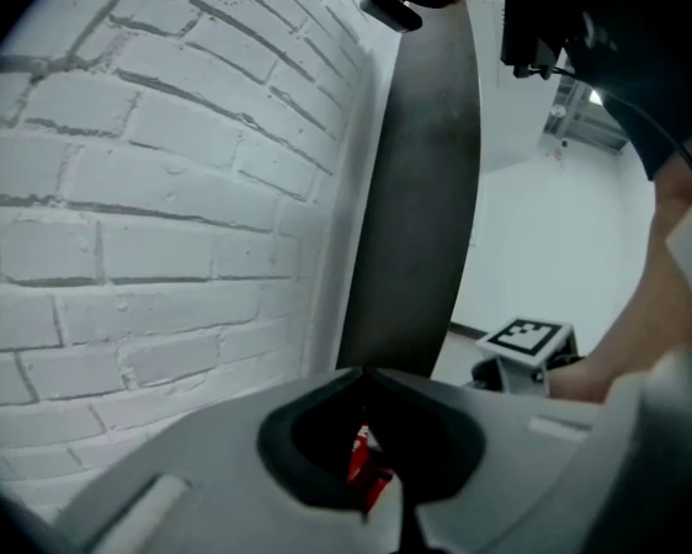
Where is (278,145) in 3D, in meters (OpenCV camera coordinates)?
(-0.094, -0.182, 0.220)

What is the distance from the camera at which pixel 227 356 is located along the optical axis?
0.223 m

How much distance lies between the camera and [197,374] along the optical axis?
188 mm

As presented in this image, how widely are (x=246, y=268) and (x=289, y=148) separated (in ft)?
0.602

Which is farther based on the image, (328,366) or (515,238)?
(515,238)

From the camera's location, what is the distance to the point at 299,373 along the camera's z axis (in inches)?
13.80

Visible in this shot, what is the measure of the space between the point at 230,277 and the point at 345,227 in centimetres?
22.2

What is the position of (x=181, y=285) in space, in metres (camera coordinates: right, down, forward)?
(-0.178, 0.008, 0.164)

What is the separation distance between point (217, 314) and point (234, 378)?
11.0 centimetres

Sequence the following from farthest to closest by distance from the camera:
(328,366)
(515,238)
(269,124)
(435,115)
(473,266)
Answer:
(473,266) → (515,238) → (328,366) → (435,115) → (269,124)

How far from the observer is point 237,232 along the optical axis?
205mm

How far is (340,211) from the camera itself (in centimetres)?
33.7

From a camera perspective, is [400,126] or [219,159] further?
[400,126]

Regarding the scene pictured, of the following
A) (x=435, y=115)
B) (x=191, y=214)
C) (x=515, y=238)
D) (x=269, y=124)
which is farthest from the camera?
(x=515, y=238)

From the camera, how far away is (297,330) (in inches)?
12.72

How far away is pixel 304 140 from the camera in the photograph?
250 mm

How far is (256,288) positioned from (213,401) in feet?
0.606

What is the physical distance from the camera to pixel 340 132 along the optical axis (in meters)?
0.300

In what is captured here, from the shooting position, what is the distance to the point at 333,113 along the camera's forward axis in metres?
0.278

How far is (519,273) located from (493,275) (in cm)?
23.6

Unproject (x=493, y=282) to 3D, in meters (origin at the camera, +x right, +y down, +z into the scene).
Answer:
(1.361, 0.048, 1.452)

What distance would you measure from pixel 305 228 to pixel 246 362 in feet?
0.753

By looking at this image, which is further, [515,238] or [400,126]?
[515,238]
